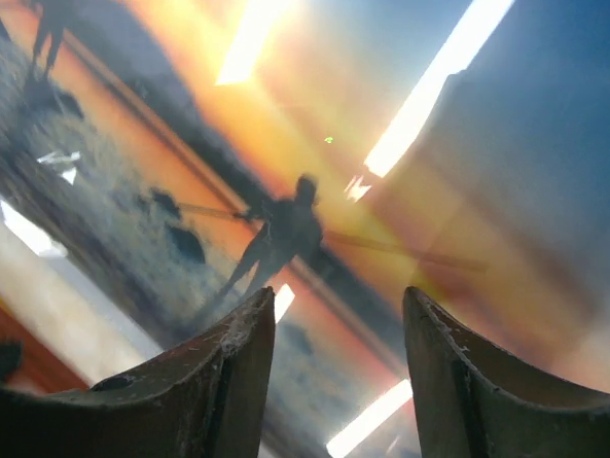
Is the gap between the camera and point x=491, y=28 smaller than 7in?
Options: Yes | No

Yes

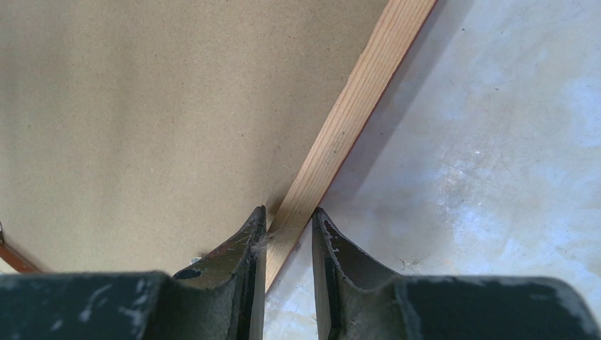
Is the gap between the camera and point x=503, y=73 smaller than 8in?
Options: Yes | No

Yes

